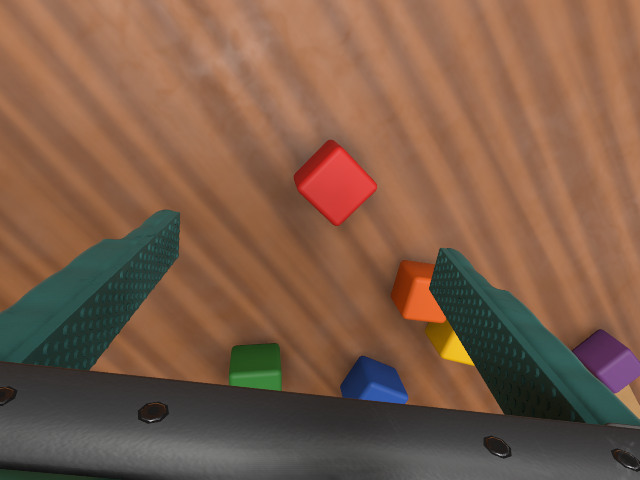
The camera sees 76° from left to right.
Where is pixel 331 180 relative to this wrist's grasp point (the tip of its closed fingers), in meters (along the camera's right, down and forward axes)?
(0.016, -0.063, 0.187)

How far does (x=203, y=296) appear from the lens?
0.487 meters

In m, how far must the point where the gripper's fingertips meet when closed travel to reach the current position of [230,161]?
0.259

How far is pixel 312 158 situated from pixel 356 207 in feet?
0.234

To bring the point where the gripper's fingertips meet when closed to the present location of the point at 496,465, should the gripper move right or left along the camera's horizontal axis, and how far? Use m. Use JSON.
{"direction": "right", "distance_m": 0.034}

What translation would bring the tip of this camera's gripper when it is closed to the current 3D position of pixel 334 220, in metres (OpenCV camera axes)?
(0.020, -0.025, 0.202)

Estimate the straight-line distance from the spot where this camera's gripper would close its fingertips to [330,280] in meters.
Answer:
0.297

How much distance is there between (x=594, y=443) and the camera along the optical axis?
7.6cm

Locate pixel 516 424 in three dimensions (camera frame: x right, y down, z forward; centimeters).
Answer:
(3.7, 3.5, 7.8)

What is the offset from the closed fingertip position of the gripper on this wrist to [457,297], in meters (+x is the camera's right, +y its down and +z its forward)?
(0.065, 0.019, -0.029)

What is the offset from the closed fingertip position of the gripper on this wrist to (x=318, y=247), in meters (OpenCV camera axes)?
(0.003, 0.003, 0.276)

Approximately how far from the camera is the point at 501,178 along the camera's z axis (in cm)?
48.4

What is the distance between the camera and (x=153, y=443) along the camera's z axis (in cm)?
6.2

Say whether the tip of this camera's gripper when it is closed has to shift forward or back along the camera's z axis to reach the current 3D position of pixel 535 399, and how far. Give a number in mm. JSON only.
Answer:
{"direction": "back", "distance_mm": 91}

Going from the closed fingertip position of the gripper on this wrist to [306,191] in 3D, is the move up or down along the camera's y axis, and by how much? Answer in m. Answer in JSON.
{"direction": "up", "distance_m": 0.053}

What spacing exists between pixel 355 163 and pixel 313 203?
5.6 cm

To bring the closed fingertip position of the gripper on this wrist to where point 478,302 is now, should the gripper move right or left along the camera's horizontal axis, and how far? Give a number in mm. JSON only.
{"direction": "right", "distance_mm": 66}

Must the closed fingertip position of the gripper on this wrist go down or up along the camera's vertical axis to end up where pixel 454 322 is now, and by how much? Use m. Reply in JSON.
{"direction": "down", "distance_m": 0.030}

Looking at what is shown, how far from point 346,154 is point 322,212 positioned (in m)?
0.061

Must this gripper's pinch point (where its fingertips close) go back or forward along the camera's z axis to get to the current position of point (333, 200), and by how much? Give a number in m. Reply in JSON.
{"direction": "forward", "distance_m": 0.195}
